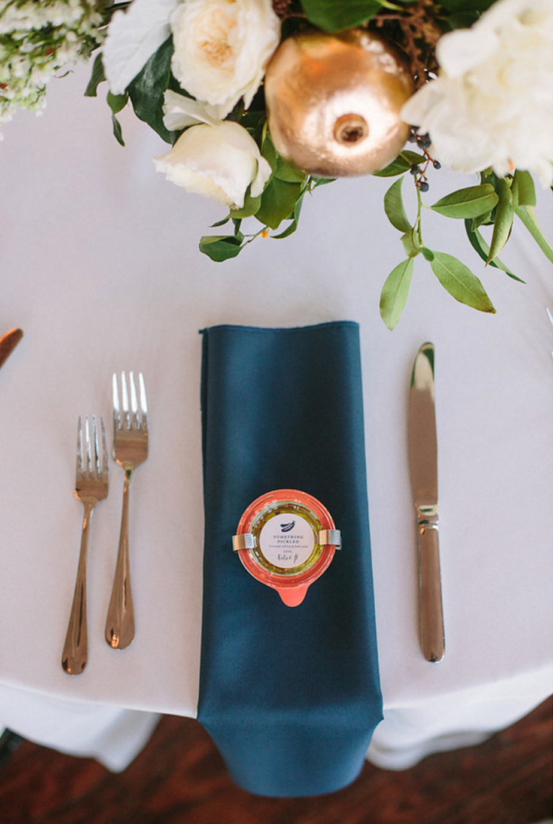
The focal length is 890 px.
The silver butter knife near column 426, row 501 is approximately 17 millimetres in width.
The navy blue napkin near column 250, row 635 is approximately 122 millimetres in width.
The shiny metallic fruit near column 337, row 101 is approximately 81 millimetres in width.
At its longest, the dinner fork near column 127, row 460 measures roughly 213 millimetres.
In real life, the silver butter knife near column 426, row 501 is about 237 millimetres long.
